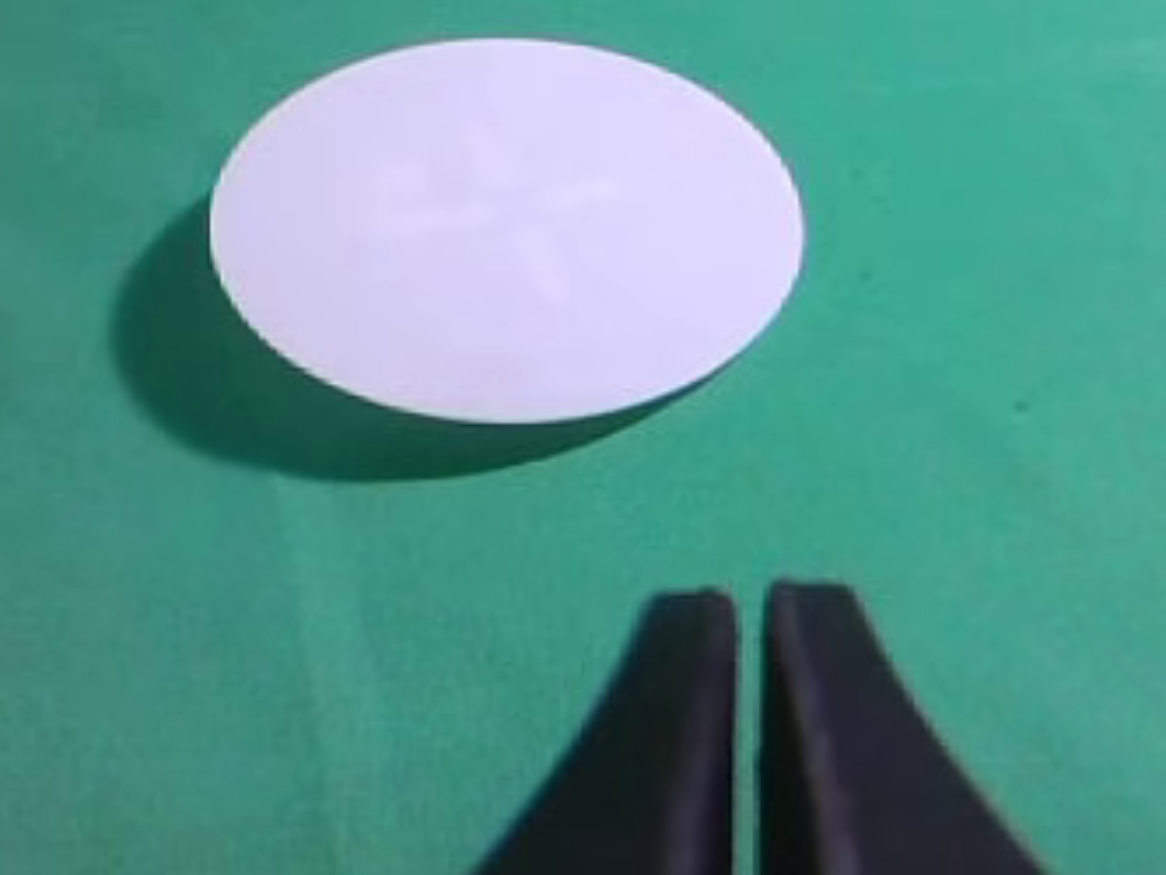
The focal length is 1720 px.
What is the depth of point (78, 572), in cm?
28.6
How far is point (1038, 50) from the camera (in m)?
0.396
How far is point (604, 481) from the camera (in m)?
0.299
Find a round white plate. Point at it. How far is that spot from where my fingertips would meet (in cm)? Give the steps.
Where the fingertips would meet: pixel (758, 718), depth ≈ 12.0 cm
Round white plate: pixel (481, 229), depth ≈ 34.4 cm
Ahead = object depth − fingertip depth = 34.4 − 12.0 = 22.4 cm
Right of the fingertips ≈ -5.1 cm
Down from the fingertips ≈ -3.9 cm
Distance = √(ahead² + right² + down²) = √(22.4² + (-5.1)² + (-3.9)²) = 23.3 cm
